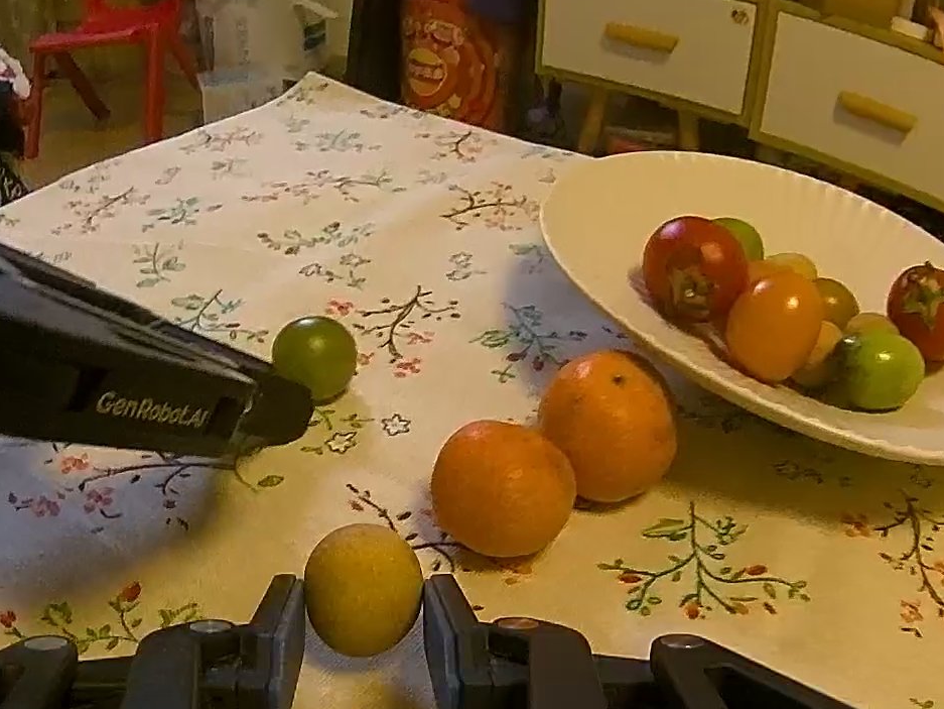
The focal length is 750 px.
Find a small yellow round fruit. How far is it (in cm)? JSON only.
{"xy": [362, 589], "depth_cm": 13.6}
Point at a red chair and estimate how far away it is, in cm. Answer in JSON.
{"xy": [116, 26], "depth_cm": 139.0}
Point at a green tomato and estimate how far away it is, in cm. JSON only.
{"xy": [315, 356], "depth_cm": 22.6}
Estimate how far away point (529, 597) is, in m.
0.182
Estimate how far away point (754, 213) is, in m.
0.304
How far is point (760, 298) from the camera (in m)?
0.220
